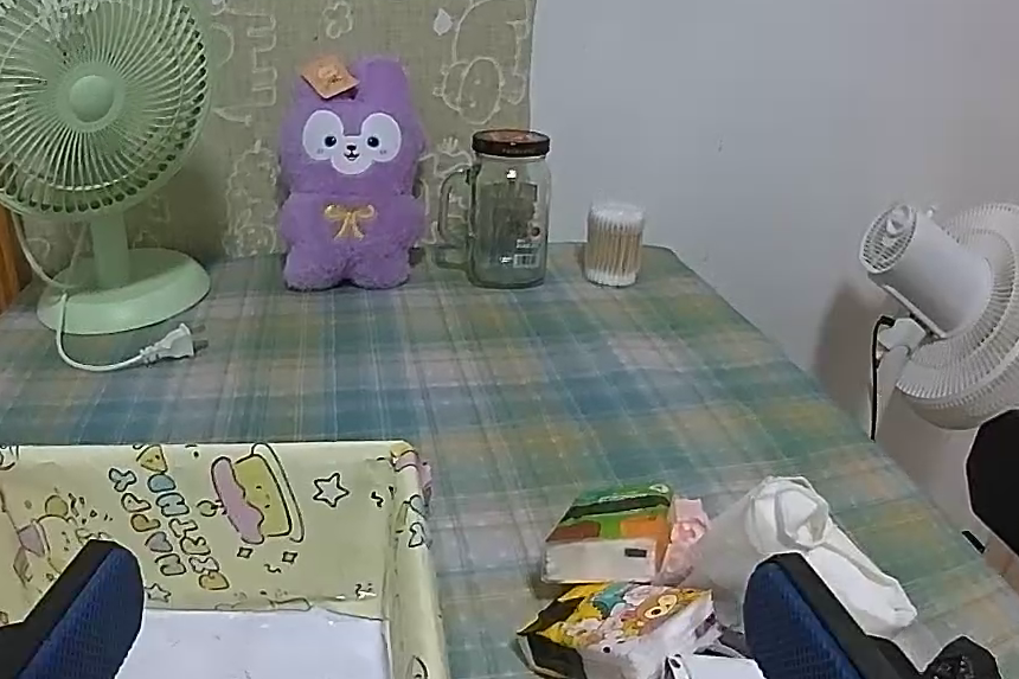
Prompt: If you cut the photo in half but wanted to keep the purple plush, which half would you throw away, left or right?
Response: right

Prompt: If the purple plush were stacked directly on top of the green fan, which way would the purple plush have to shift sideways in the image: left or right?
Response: left

